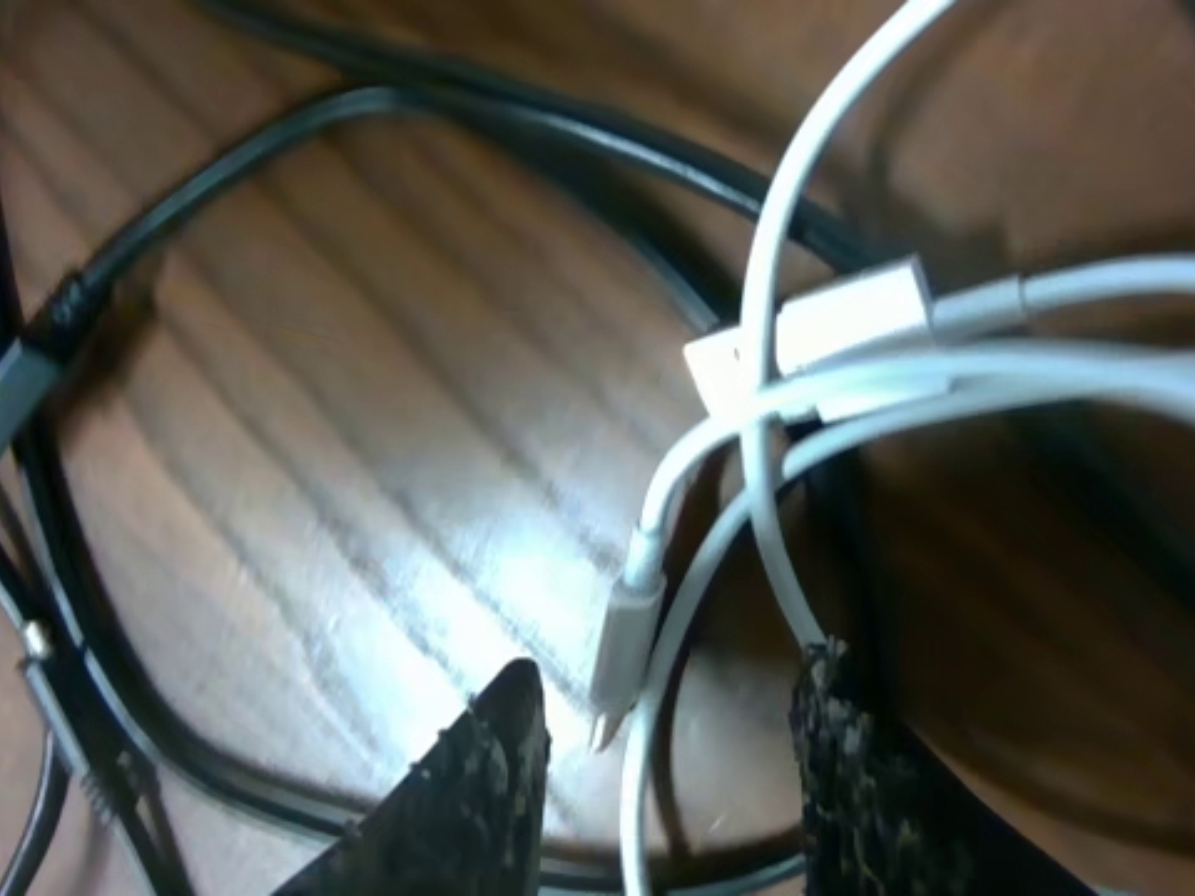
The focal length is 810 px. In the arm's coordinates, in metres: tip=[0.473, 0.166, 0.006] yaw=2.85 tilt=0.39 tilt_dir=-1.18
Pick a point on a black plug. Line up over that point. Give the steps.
Black plug: at (1, 399)
Where the gripper would land: (680, 687)
Offset right in the picture ~ -0.113 m
Offset up in the picture ~ 0.037 m
Picture right, in the arm's axes = (cos(yaw), sin(yaw)) = (cos(2.85), sin(2.85)) = (-0.958, 0.287)
Picture up, in the arm's axes = (-sin(yaw), cos(yaw)) = (-0.287, -0.958)
Move = offset right * picture right + offset up * picture up = -0.113 * (-0.958, 0.287) + 0.037 * (-0.287, -0.958) = (0.098, -0.068) m
Target = tip + move = (0.473, 0.166) + (0.098, -0.068) = (0.571, 0.098) m
Distance to move = sqrt(0.098**2 + (-0.068)**2) = 0.119 m
Lined up already (within 0.02 m)? 0.119 >= 0.02, so no
